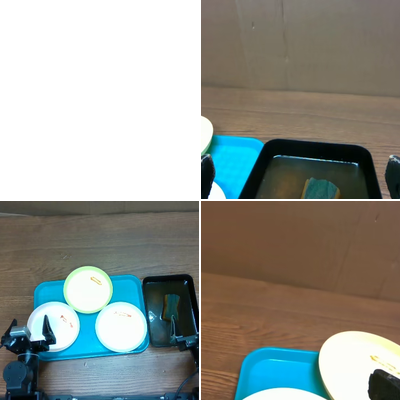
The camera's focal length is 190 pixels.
Determine whether the yellow-green plate at pixel [364, 368] is within 20cm of the end-effector fingertips.
no
